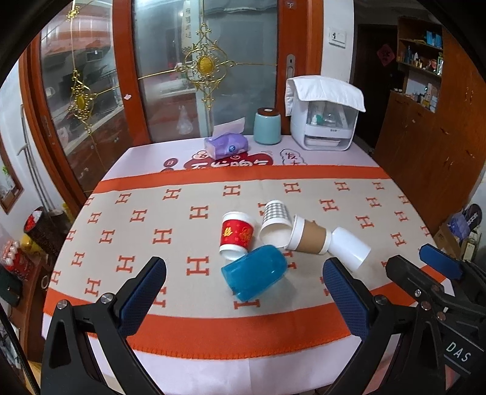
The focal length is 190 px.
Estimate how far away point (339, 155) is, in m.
0.660
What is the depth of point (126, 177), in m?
0.566
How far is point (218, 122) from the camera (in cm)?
77.6
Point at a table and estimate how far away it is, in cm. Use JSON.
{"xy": [212, 331], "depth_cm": 25.6}
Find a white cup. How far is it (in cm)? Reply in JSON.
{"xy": [349, 247], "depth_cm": 31.0}
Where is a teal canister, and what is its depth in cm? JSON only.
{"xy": [268, 125], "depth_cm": 64.5}
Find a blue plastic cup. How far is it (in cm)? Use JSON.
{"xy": [254, 271], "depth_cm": 28.6}
